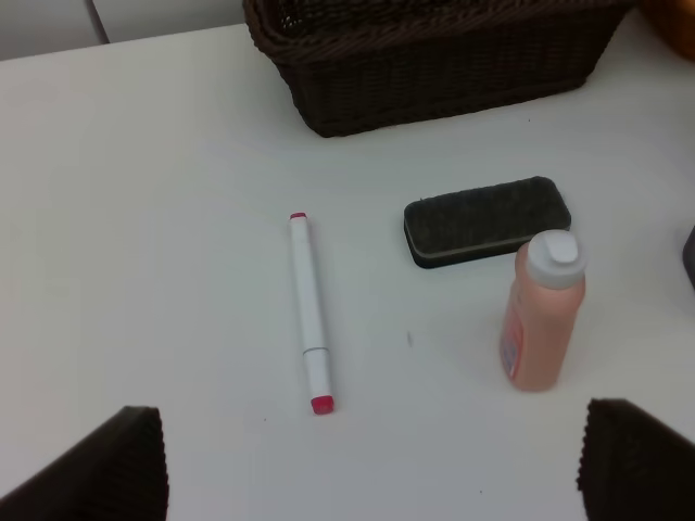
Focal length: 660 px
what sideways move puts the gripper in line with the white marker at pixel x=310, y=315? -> Left: 2.9 cm.
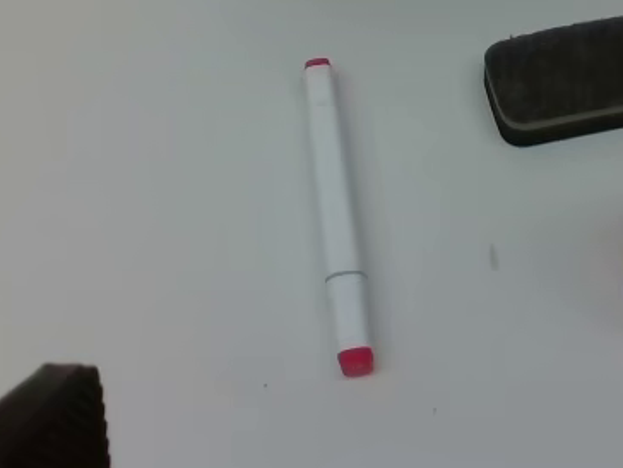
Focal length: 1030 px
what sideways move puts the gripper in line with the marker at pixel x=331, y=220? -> Left: 3.1 cm.
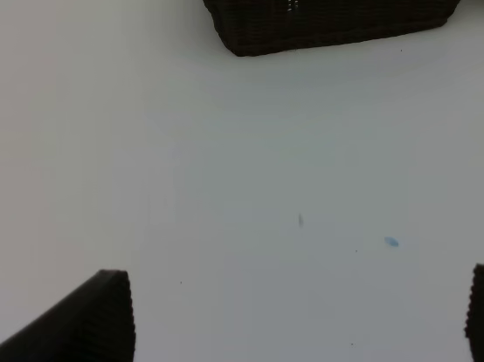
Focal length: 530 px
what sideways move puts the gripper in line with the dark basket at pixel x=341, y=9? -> Right: 5.2 cm.
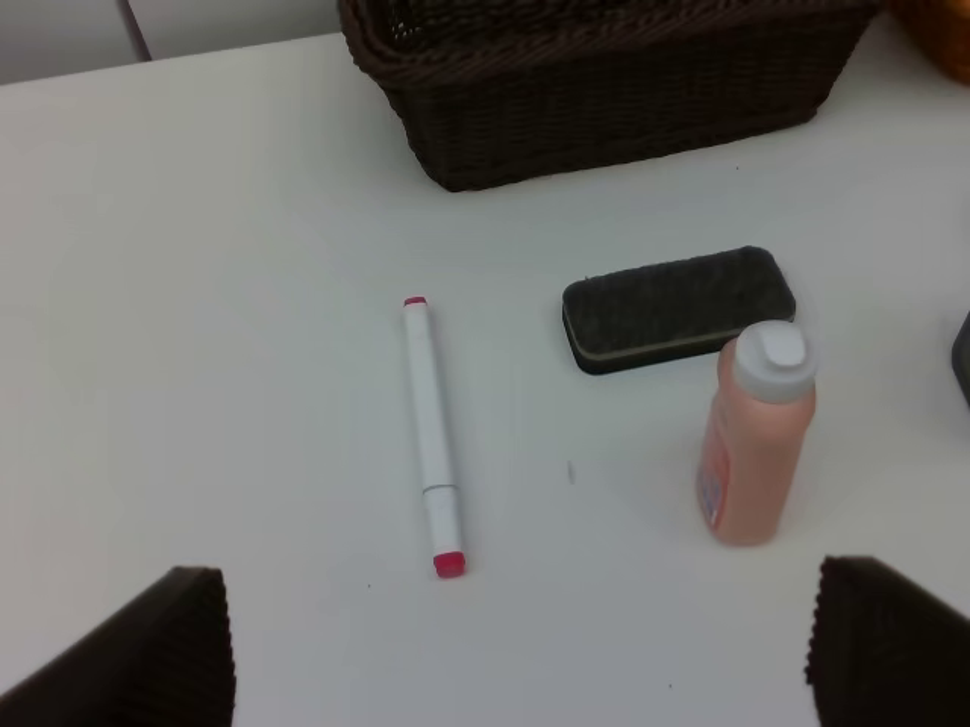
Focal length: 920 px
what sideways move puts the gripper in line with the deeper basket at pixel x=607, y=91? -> Right: 6.0 cm.
